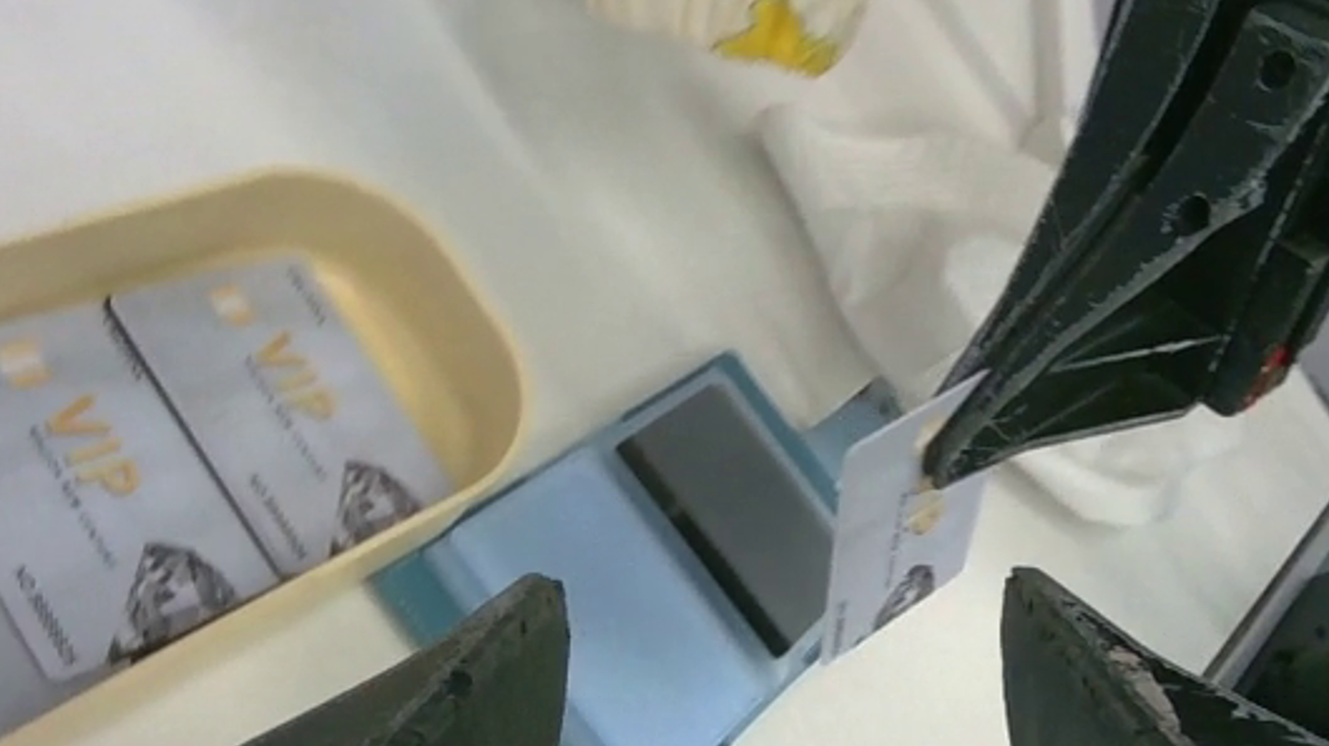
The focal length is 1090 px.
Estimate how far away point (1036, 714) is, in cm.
12.5
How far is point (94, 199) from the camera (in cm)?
29.3
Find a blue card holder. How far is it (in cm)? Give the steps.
Pixel: (679, 669)
Edges: (587, 441), (783, 692)
Size in pixels = sqrt((783 - 587)^2 + (692 - 441)^2) = 318 px
True size ≈ 10.0 cm
Depth = focal length * true size / size in pixels = 1090 * 10.0 / 318 = 34.3 cm
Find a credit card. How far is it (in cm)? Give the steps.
Pixel: (265, 370)
Edges: (198, 449), (361, 344)
Size in pixels = sqrt((361 - 198)^2 + (449 - 344)^2) = 194 px
True size ≈ 5.4 cm
Depth = focal length * true size / size in pixels = 1090 * 5.4 / 194 = 30.3 cm
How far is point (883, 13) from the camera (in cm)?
56.1
